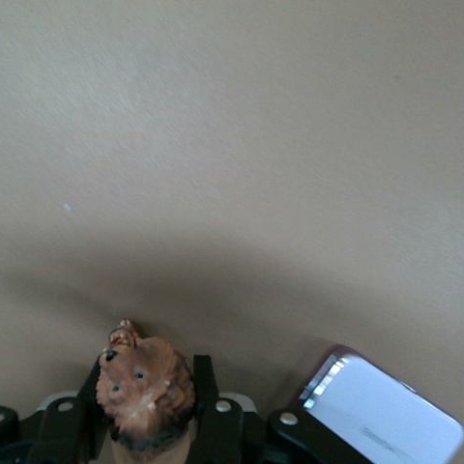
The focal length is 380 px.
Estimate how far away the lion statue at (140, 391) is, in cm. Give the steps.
Physical size ~ 3.3 cm
Endpoints: (96, 391), (194, 391)
Size in the image = 194 - 96 = 98 px
Distance = focal length * physical size / size in the image = 380 * 3.3 / 98 = 12.8 cm
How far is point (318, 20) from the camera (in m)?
0.168
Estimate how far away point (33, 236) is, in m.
0.173
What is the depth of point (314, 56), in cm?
17.0
